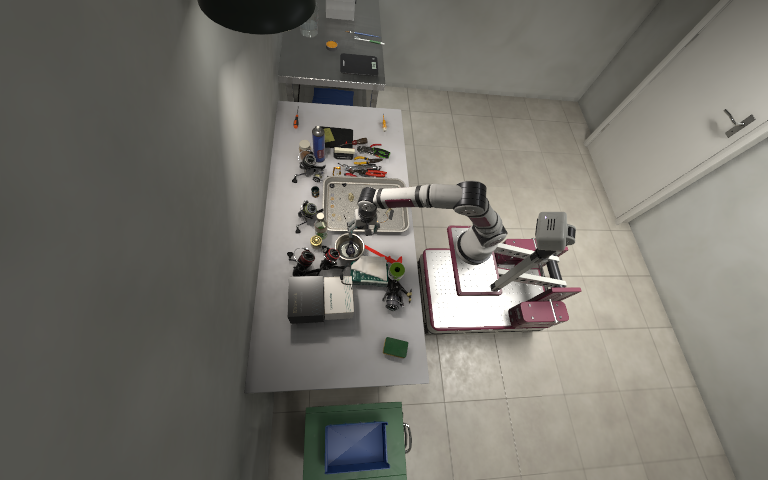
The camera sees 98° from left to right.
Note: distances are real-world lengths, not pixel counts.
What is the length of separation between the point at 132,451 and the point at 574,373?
2421mm

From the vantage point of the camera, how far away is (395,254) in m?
1.572

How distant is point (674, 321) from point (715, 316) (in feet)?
0.926

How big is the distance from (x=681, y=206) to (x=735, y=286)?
62.6cm

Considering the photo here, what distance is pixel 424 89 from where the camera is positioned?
321.8 centimetres

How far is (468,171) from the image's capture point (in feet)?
9.344

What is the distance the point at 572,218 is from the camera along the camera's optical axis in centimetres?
278.4

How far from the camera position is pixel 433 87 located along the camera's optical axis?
3.208 metres

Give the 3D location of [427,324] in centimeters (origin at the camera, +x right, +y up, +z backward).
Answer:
(26.8, -52.1, -206.8)

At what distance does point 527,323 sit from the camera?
1932 millimetres

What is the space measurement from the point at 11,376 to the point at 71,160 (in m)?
0.250

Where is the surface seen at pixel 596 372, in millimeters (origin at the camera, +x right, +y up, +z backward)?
(1421, -886, -2242)

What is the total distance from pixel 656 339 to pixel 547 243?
2.138 m

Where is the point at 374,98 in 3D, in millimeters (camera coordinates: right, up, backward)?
(-58, 859, -2035)

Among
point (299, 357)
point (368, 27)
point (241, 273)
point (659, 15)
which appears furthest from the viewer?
point (659, 15)

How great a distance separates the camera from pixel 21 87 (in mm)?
349

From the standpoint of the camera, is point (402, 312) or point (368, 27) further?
point (368, 27)

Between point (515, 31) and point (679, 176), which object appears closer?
point (679, 176)

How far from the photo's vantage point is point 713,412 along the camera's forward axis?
2.197m

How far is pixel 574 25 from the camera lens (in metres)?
2.735

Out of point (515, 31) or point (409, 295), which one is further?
point (515, 31)

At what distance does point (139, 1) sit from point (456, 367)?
2161 mm

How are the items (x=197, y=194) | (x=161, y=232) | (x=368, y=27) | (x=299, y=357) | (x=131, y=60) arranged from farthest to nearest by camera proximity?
(x=368, y=27) > (x=299, y=357) > (x=197, y=194) > (x=161, y=232) > (x=131, y=60)
